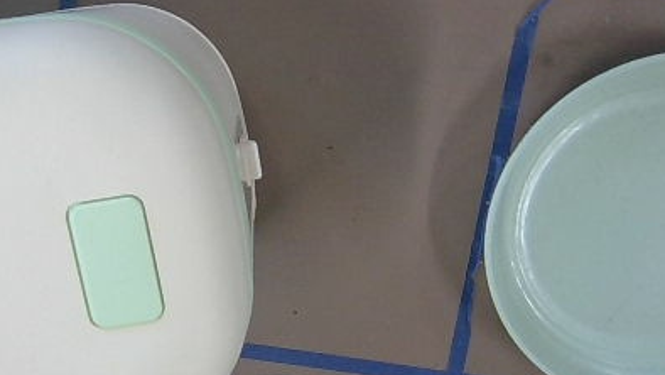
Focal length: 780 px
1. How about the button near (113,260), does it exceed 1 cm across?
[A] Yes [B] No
[A]
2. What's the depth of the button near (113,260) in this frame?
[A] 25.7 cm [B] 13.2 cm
[A]
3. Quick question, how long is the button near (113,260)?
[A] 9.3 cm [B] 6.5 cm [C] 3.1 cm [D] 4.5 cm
[D]
